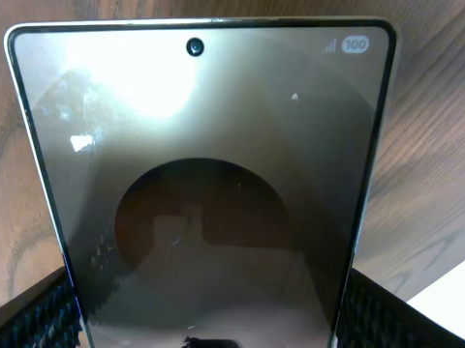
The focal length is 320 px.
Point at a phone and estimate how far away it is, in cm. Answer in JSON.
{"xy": [203, 119], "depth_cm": 7.0}
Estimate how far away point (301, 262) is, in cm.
8.7
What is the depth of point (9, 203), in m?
0.217
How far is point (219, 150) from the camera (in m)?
0.073
